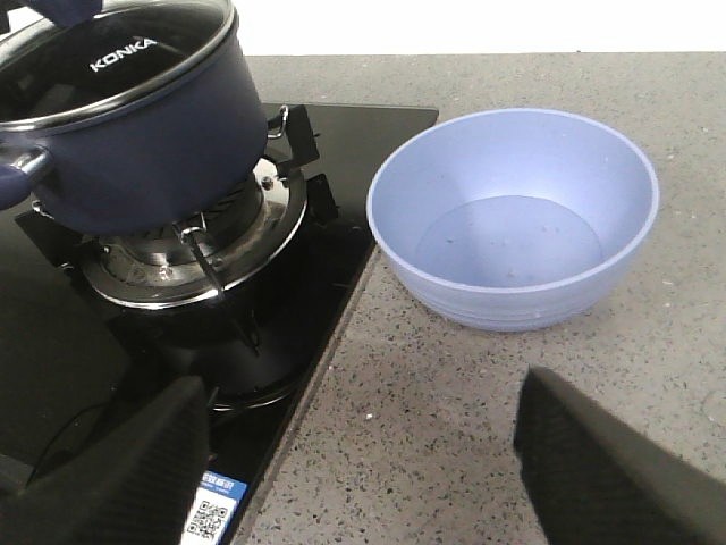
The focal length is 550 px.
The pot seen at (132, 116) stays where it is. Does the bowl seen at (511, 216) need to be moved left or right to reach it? Left.
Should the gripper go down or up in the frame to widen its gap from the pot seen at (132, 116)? Down.
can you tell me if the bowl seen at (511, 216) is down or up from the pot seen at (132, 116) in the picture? Down.
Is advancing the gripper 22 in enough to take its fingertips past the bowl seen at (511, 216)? Yes.
